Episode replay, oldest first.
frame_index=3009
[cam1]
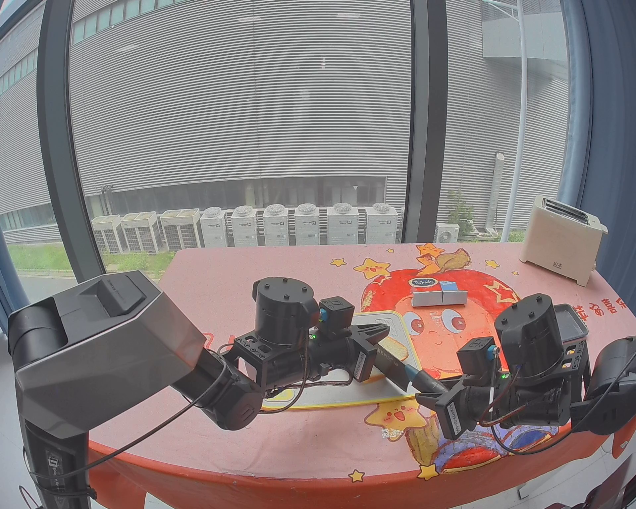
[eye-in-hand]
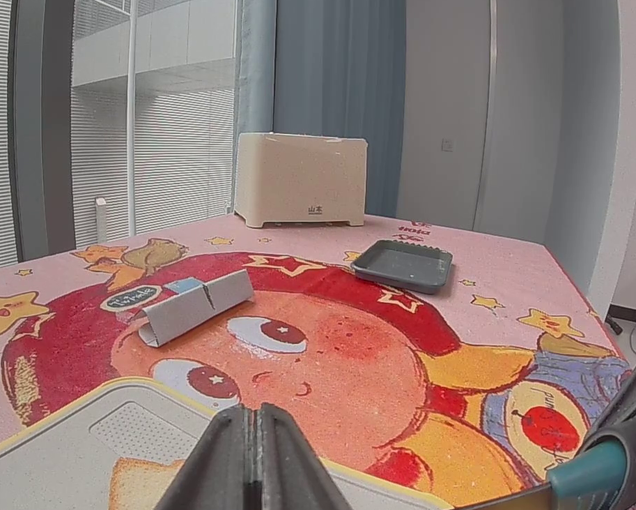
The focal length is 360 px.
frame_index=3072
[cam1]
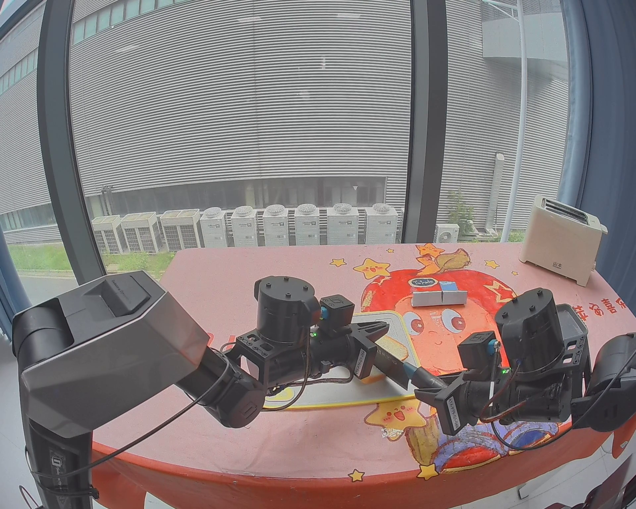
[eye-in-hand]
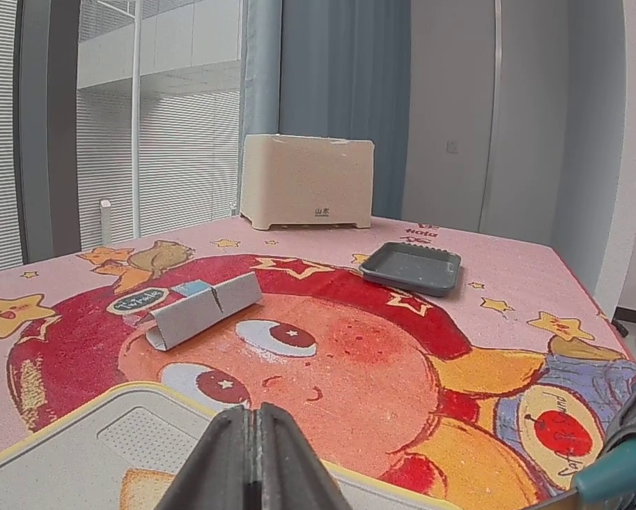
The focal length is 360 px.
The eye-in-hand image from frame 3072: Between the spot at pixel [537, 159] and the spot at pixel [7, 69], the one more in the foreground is the spot at pixel [7, 69].
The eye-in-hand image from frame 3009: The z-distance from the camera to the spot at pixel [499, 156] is 2.46 meters.
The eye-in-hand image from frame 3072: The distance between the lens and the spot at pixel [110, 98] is 0.76 meters.
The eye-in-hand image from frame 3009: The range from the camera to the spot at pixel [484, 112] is 2.42 meters.
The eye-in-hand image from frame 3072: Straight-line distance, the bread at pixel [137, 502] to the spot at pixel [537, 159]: 2.87 meters.
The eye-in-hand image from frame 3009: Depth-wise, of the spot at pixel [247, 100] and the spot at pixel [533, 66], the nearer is the spot at pixel [247, 100].
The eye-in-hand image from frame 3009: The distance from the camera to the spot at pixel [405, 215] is 2.80 meters.
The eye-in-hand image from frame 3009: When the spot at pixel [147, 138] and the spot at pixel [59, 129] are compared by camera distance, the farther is the spot at pixel [147, 138].
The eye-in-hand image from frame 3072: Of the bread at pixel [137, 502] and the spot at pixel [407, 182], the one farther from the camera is the spot at pixel [407, 182].
